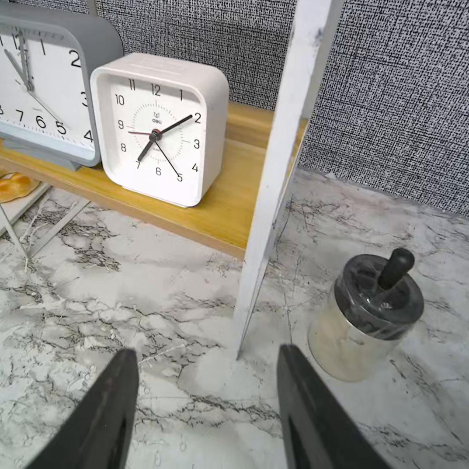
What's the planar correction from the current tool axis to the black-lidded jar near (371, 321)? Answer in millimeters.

It's 127 mm right and 96 mm down.

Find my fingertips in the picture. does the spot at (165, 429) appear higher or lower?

The spot at (165, 429) is lower in the picture.

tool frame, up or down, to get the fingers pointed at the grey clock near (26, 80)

It's up in the gripper's frame.

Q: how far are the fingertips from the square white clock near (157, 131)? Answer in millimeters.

Distance is 150 mm.

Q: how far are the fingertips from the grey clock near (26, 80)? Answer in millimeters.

Distance is 241 mm.

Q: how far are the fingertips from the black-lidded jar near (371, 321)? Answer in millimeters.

Distance is 191 mm.

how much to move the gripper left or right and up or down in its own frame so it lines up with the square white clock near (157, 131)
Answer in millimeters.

Move 37 mm left and 35 mm up.

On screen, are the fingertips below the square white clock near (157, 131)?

Yes.

